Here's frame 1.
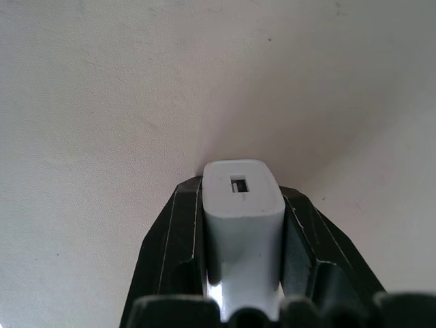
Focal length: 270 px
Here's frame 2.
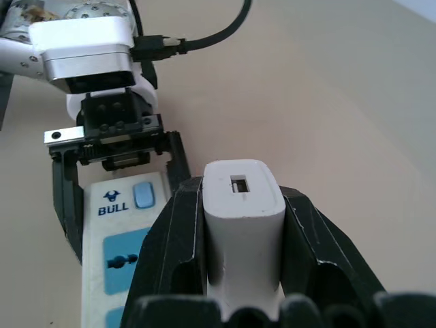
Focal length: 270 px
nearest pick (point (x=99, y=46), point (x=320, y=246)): point (x=320, y=246)
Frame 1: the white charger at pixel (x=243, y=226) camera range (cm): 7.0
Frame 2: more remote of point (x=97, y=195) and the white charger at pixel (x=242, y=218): point (x=97, y=195)
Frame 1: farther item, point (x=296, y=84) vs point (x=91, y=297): point (x=91, y=297)
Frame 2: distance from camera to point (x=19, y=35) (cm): 21.0
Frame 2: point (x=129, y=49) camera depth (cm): 14.6
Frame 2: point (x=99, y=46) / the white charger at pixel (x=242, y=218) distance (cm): 11.8
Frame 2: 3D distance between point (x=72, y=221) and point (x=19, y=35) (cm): 15.9
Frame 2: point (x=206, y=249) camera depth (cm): 7.5
